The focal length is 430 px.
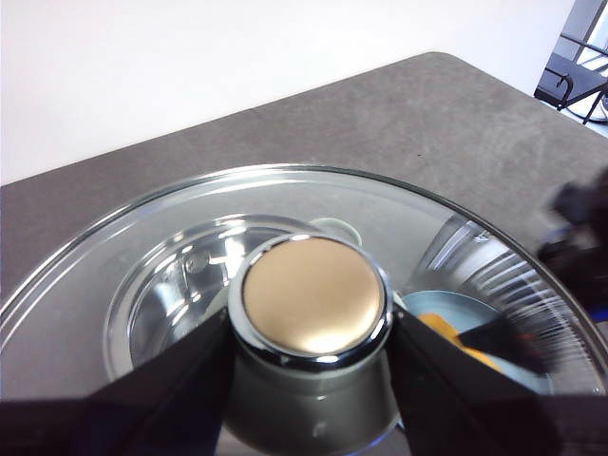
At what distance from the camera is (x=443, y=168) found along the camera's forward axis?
0.755 m

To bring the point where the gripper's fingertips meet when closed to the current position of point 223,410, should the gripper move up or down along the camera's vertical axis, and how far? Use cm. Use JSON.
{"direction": "down", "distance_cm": 2.0}

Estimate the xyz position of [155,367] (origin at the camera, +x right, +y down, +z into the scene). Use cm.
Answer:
(-3.2, 2.9, 9.0)

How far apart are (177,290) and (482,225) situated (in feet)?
0.488

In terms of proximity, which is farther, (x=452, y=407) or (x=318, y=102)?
(x=318, y=102)

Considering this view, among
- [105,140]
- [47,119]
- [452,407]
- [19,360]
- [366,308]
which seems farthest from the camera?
[105,140]

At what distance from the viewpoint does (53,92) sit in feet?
2.113

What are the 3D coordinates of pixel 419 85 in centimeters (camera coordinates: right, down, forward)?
(24.1, -32.0, 96.3)

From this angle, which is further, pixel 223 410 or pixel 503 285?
pixel 503 285

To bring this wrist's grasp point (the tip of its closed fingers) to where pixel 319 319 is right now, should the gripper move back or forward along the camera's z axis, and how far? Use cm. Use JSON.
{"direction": "back", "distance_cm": 3.3}

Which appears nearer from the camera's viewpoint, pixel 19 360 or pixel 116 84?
pixel 19 360

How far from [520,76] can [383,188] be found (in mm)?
1486

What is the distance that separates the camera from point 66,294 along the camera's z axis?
0.188 meters

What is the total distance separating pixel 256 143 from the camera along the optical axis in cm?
78.0

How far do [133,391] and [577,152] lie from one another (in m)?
0.912

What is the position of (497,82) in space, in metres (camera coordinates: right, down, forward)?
(0.422, -0.332, 0.984)

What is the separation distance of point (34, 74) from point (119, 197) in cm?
20.3

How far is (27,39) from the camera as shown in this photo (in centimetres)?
58.4

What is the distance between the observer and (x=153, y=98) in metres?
0.744

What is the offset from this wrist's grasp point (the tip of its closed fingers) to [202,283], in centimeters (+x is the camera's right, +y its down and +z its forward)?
(-5.2, 0.0, 7.5)

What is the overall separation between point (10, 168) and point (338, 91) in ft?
2.027

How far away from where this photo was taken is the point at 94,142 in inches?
28.67

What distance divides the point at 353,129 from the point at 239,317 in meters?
0.762

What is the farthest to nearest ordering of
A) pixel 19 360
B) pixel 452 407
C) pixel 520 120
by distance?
pixel 520 120, pixel 19 360, pixel 452 407

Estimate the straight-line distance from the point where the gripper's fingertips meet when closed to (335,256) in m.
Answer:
0.028

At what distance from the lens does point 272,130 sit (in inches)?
32.00

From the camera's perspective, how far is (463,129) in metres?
0.842
